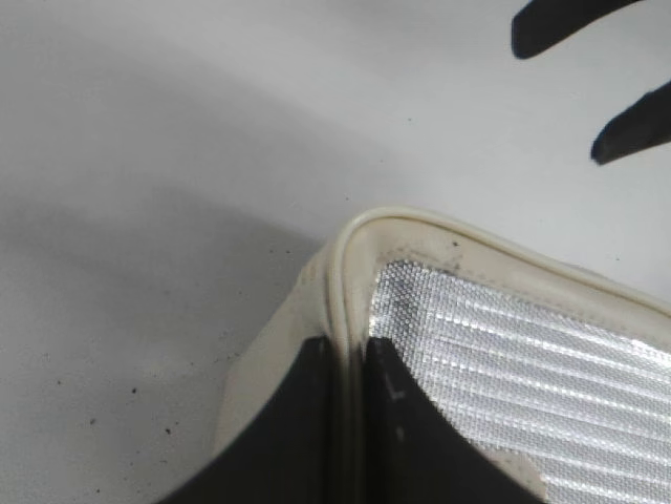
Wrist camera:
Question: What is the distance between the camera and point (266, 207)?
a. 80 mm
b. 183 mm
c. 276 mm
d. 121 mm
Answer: c. 276 mm

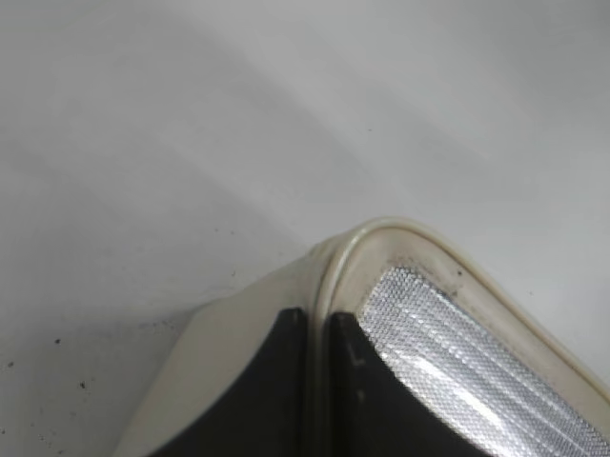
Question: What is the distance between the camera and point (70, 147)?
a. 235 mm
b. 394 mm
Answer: a. 235 mm

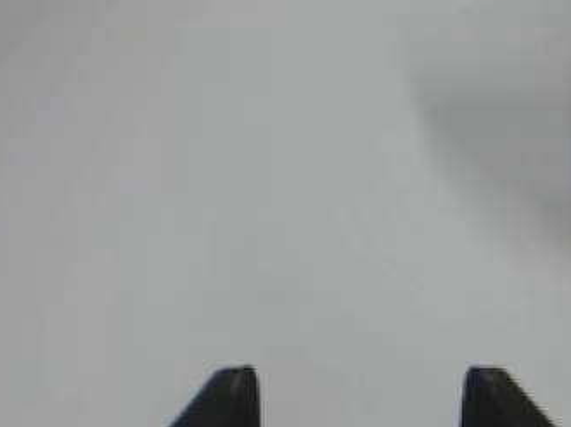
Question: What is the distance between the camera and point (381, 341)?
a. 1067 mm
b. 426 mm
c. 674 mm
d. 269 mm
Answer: b. 426 mm

